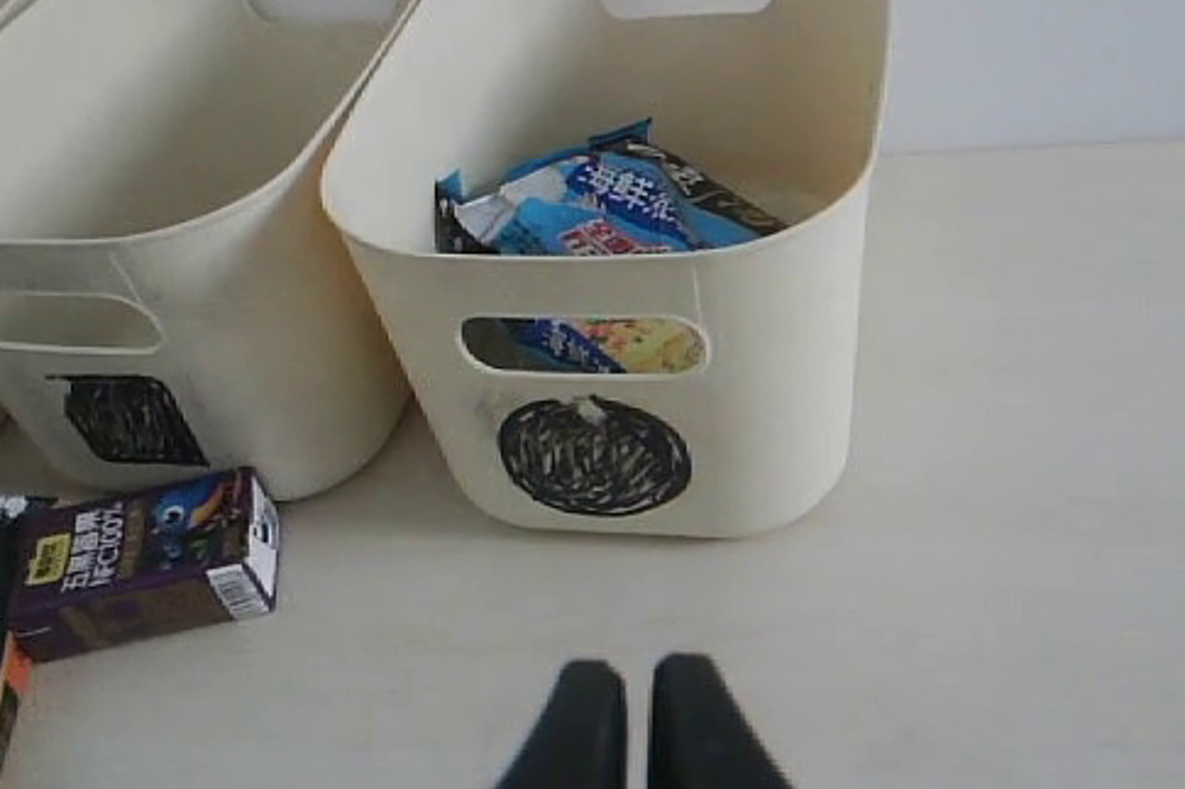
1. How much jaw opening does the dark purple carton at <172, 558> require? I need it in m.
About 0.055 metres.
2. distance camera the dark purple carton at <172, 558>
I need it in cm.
About 43.4 centimetres.
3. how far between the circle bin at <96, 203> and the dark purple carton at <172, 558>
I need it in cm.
About 19.8 centimetres.
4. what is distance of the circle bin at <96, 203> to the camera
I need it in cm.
About 54.3 centimetres.
